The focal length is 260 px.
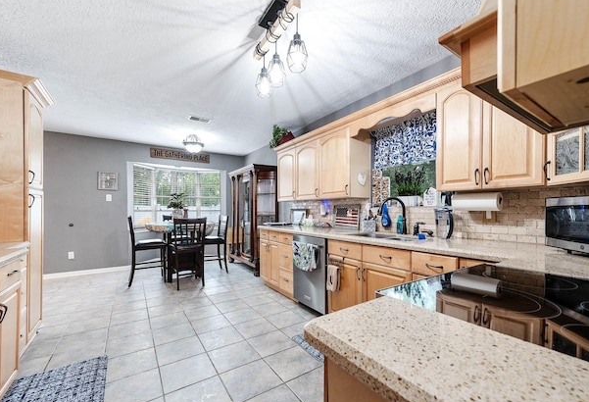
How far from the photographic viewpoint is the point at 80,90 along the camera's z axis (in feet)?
9.76

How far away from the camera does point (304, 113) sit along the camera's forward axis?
3.75 m

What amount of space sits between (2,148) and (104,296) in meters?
2.26

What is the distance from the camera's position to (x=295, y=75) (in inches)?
106

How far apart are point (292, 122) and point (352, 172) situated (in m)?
1.61

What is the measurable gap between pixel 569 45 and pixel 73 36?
294cm

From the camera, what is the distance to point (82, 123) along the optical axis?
4.02 meters

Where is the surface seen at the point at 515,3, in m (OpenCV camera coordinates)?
(0.30, -0.27, 0.36)

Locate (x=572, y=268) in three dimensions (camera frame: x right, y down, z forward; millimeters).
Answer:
(1245, 300, 1167)

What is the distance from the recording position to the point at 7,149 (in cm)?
196

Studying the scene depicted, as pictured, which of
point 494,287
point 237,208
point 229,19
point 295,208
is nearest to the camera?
point 494,287

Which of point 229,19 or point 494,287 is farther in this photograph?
point 229,19

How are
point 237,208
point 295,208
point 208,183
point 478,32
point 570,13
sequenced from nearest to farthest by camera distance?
point 570,13 < point 478,32 < point 295,208 < point 237,208 < point 208,183

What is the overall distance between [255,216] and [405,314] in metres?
4.16

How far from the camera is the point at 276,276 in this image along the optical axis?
353 centimetres

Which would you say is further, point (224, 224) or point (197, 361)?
point (224, 224)

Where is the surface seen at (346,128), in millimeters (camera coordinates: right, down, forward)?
(601, -832, 3024)

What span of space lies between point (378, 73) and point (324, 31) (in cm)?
87

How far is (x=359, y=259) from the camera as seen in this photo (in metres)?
2.33

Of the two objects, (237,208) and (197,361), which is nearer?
(197,361)

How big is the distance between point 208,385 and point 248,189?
346 cm

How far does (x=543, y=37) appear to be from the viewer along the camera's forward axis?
348 mm

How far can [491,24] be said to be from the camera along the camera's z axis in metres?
0.53
